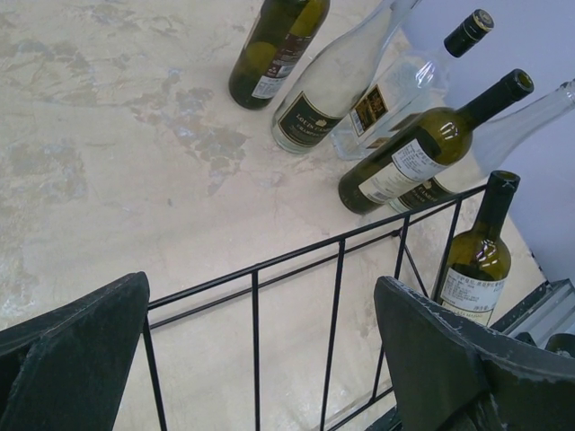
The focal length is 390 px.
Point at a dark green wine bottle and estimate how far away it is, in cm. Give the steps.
Pixel: (472, 278)
Endpoints: (460, 234), (509, 253)
Span in pixels = √((509 − 460)² + (253 − 234)²) = 53 px
Actual span ≈ 6.0 cm
Depth = focal length × actual span ÷ span in pixels = 390 × 6.0 ÷ 53 = 44.2 cm
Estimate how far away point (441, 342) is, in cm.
9.0
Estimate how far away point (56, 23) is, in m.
0.52
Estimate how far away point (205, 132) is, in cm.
55.4
